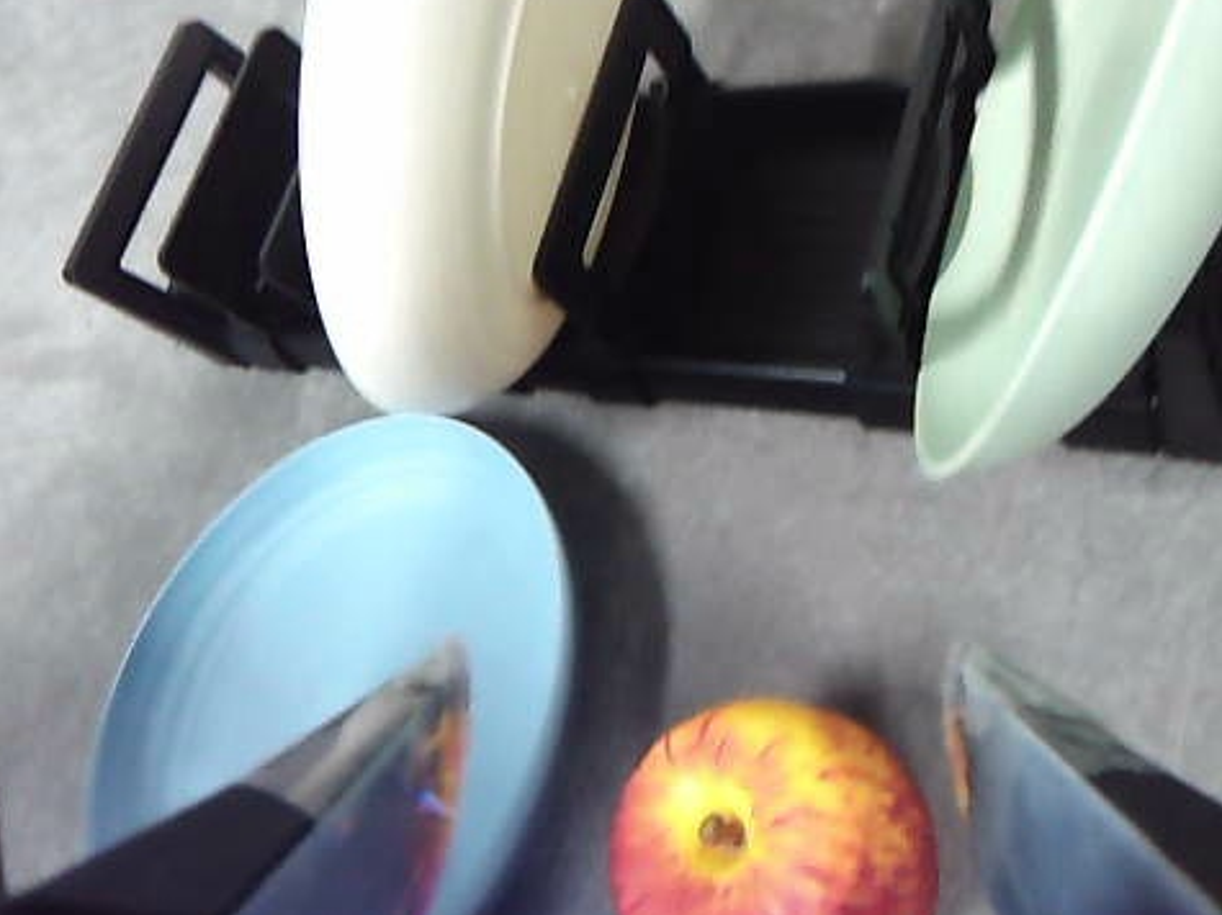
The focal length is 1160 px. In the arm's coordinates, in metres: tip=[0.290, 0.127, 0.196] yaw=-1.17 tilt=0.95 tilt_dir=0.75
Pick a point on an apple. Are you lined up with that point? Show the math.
Apple: pixel (775, 844)
Where the gripper would land if lowered vertically: (1026, 894)
Error right in the image ≈ -0.040 m
Error up in the image ≈ 0.004 m
Image right, in the arm's axes = (cos(yaw), sin(yaw)) = (cos(-1.17), sin(-1.17)) = (0.390, -0.921)
Image up, in the arm's axes = (-sin(yaw), cos(yaw)) = (0.921, 0.390)
Move = error right × image right + error up × image up = -0.040 × (0.390, -0.921) + 0.004 × (0.921, 0.390) = (-0.012, 0.038) m
New position = tip + move = (0.290, 0.127) + (-0.012, 0.038) = (0.278, 0.165) m
Distance to move = √((-0.012)² + 0.038²) = 0.040 m
Lined up (within 0.02 m)? 0.040 ≥ 0.02, so no
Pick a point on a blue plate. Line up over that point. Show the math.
Blue plate: pixel (397, 535)
Where the gripper would land if lowered vertically: (1026, 894)
Error right in the image ≈ -0.204 m
Error up in the image ≈ 0.128 m
Image right, in the arm's axes = (cos(yaw), sin(yaw)) = (cos(-1.17), sin(-1.17)) = (0.390, -0.921)
Image up, in the arm's axes = (-sin(yaw), cos(yaw)) = (0.921, 0.390)
Move = error right × image right + error up × image up = -0.204 × (0.390, -0.921) + 0.128 × (0.921, 0.390) = (0.038, 0.238) m
New position = tip + move = (0.290, 0.127) + (0.038, 0.238) = (0.328, 0.365) m
Distance to move = √(0.038² + 0.238²) = 0.241 m
Lined up already (within 0.02 m)? 0.241 ≥ 0.02, so no
